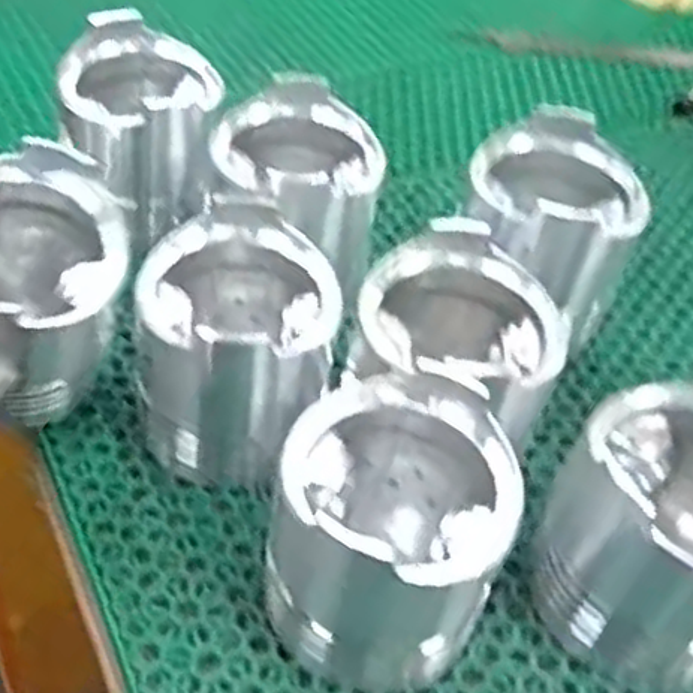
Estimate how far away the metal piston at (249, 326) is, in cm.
43.2
